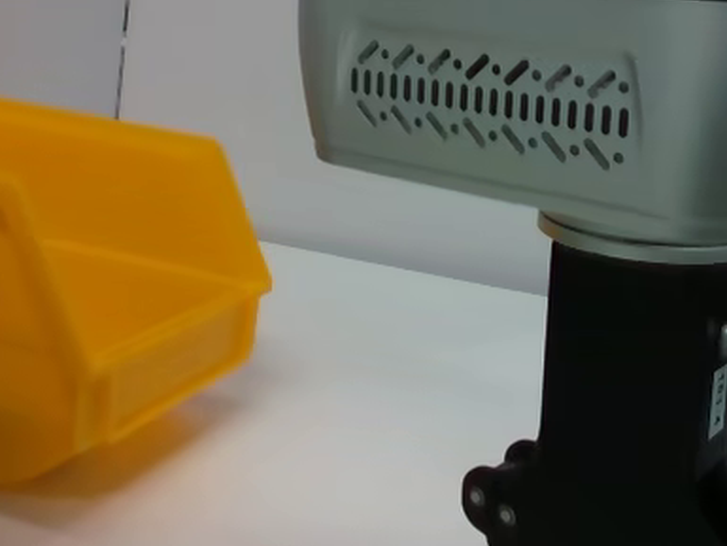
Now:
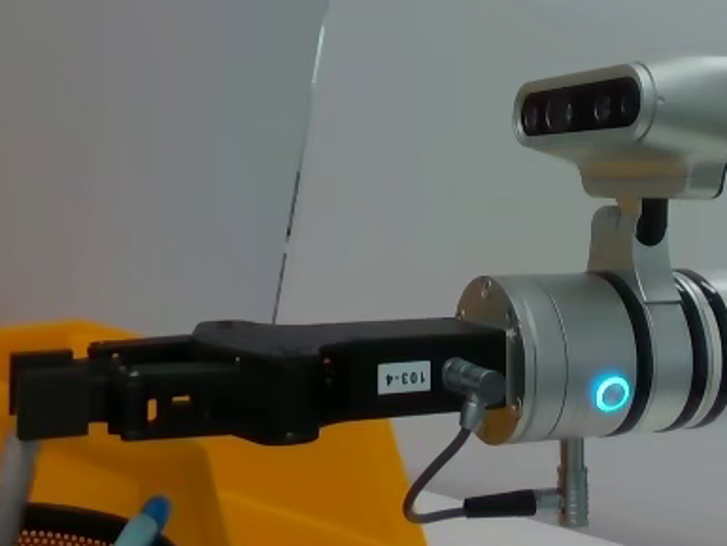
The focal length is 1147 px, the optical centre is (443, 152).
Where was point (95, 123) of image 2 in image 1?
out of view
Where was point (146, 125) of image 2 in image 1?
out of view
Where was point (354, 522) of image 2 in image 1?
[193, 261]
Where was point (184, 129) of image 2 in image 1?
out of view
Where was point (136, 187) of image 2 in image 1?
out of view
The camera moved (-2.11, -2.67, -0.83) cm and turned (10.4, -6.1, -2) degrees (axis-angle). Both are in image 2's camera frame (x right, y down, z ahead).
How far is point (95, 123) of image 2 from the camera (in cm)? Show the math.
Match in image 1: out of view, so can't triangulate
Depth ≈ 65.0 cm
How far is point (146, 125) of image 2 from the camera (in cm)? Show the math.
Match in image 1: out of view, so can't triangulate
Depth ≈ 69.5 cm
